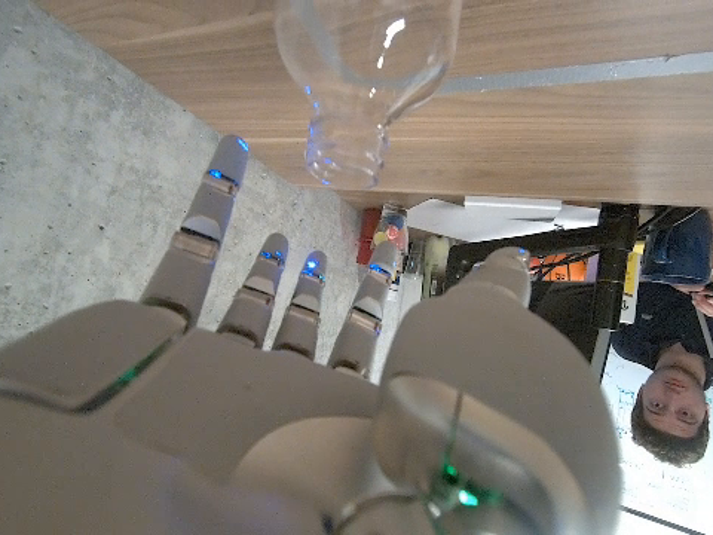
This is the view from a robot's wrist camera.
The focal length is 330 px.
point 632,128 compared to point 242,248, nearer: point 632,128
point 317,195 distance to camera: 68.5 centimetres
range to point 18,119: 27.4 centimetres
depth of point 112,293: 34.5 centimetres
